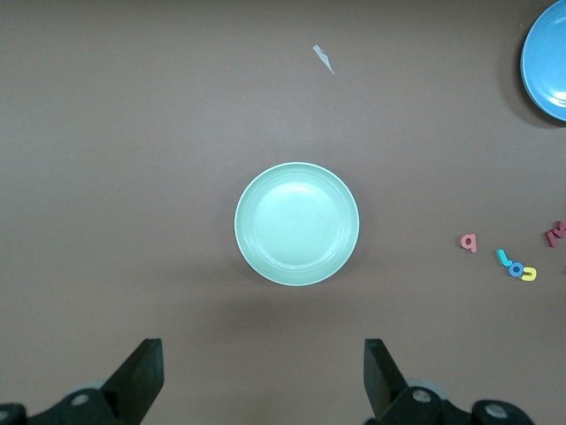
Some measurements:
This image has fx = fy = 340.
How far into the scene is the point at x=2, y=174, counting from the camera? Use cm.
54.8
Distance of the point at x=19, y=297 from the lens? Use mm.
564
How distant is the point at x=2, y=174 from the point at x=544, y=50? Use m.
0.894
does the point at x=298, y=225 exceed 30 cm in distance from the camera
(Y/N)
Y.
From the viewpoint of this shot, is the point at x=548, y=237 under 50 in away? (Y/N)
Y.
